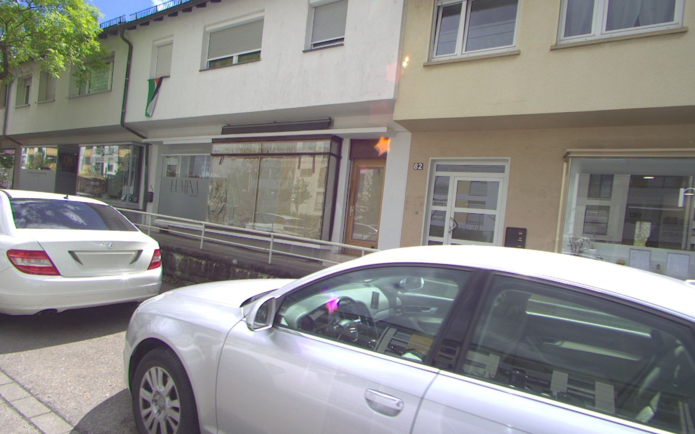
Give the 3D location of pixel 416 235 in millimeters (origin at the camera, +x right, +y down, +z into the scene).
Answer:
(1505, 386, 8409)

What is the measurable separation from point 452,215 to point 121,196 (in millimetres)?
12739

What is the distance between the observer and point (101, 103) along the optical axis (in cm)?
1369

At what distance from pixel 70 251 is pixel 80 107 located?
1348 cm

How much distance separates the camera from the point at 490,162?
7.91 meters

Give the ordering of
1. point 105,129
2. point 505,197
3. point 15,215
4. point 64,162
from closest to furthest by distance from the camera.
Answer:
1. point 15,215
2. point 505,197
3. point 105,129
4. point 64,162

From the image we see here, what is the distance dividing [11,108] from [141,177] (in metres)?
10.0

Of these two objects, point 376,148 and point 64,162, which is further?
point 64,162

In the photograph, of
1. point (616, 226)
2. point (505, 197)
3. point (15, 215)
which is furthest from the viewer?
point (616, 226)

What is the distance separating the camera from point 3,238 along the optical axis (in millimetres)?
3909

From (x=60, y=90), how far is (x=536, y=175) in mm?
17495

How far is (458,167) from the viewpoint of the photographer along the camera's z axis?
324 inches

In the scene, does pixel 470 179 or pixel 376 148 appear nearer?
pixel 470 179

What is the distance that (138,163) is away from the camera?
15.0 metres

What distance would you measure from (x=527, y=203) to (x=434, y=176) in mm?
1972

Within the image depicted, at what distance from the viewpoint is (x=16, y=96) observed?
58.4 ft

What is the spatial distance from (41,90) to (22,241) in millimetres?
17133

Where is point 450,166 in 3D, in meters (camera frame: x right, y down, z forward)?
(2.22, -1.05, 8.39)

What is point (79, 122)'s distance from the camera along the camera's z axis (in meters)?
14.5

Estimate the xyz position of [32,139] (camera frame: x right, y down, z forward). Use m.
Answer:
(-15.30, -3.59, 18.73)

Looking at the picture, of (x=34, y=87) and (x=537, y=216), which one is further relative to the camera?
(x=34, y=87)

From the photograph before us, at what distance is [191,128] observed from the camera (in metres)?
12.5

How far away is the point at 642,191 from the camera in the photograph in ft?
37.1
